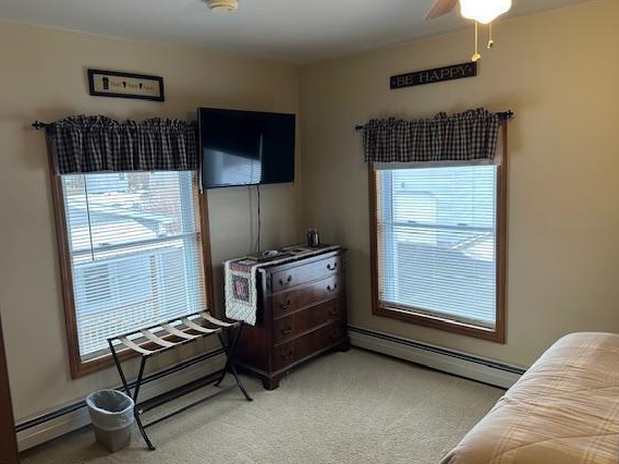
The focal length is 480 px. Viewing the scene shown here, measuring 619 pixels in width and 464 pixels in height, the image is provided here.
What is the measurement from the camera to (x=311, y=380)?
3619 mm

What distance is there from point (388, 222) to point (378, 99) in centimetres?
98

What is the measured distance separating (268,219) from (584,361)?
264 centimetres

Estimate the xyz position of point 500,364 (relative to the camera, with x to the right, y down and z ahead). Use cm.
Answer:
(134, 93, 339)

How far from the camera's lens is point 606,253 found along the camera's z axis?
2.90m

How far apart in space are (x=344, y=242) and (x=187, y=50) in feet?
6.49

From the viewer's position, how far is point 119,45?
314 cm

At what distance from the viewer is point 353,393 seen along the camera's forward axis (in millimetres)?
3397

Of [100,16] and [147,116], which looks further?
[147,116]

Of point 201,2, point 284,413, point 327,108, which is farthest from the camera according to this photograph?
point 327,108

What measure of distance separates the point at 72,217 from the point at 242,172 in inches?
48.2

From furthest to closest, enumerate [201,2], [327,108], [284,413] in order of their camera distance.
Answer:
[327,108], [284,413], [201,2]

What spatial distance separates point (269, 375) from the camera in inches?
138

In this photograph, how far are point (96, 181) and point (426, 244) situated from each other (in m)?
2.40

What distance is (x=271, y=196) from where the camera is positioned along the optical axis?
164 inches

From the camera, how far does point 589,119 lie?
9.40 ft

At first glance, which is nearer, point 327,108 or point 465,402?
point 465,402

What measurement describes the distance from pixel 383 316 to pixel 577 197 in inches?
68.6

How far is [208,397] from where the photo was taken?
11.0ft

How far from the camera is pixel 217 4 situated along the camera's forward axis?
2525 millimetres

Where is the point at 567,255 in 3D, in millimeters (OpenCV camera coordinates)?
(1626, 148, 3046)

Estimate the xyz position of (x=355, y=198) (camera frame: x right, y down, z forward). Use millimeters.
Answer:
(389, -280, 4060)

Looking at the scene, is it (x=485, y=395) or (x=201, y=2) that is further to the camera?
(x=485, y=395)
